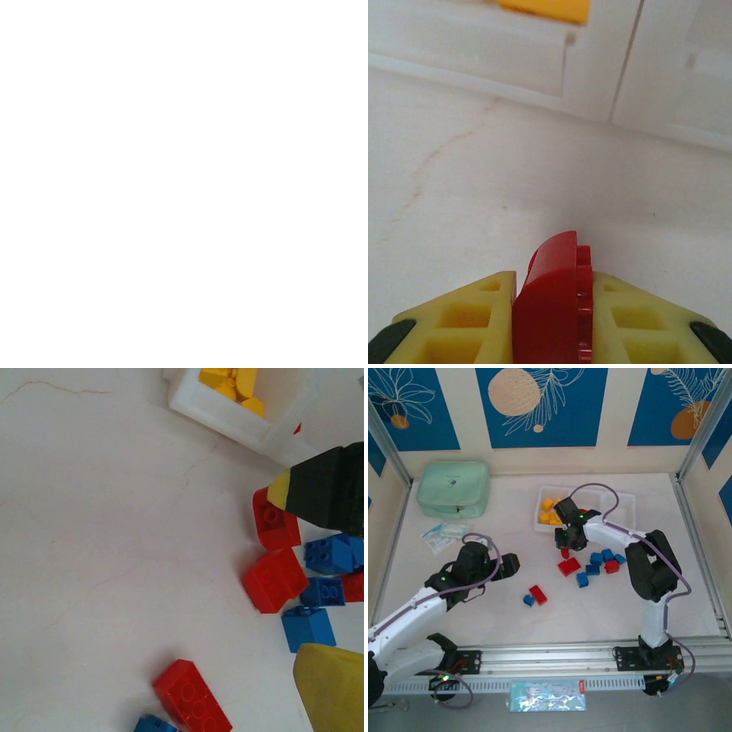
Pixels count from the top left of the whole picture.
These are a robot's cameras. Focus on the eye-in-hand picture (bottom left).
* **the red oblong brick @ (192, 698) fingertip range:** 150 mm
